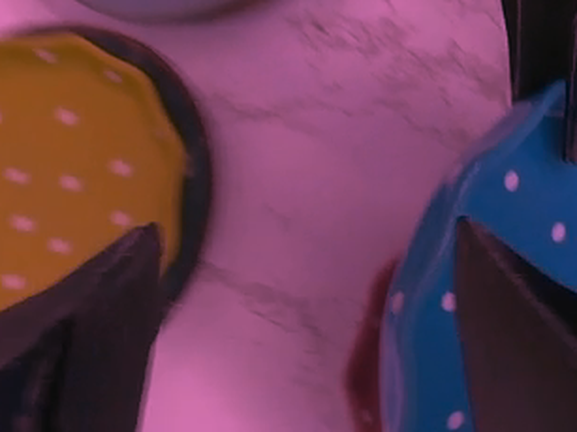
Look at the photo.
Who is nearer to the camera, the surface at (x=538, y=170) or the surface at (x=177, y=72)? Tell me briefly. The nearer one is the surface at (x=538, y=170).
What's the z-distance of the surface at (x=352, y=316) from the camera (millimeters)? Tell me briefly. That's 396 millimeters.
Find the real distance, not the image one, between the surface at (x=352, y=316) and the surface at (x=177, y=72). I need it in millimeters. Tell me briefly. They're about 178 millimeters apart.
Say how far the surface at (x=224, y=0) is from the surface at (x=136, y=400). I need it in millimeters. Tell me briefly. Just about 315 millimeters.
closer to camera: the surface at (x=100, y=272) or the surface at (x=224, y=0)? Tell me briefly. The surface at (x=100, y=272) is in front.
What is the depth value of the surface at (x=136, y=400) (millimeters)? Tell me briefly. About 129 millimeters.
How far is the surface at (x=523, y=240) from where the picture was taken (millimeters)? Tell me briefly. The surface at (x=523, y=240) sits about 262 millimeters away.
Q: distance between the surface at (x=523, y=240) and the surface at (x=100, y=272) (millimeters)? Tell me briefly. Around 185 millimeters.
